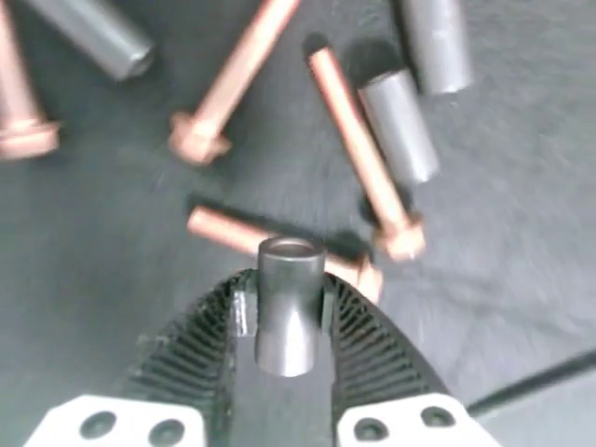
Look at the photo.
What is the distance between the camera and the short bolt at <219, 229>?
roughly 0.165 meters
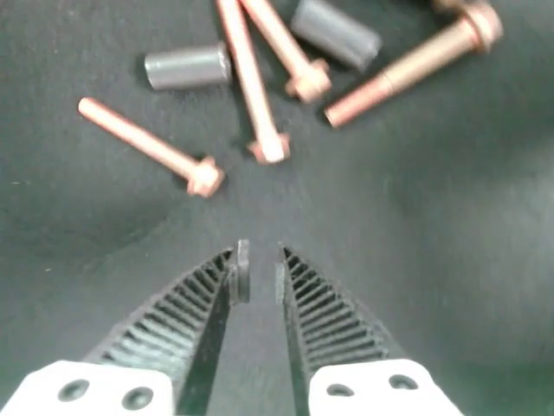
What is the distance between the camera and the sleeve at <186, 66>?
roughly 0.168 meters
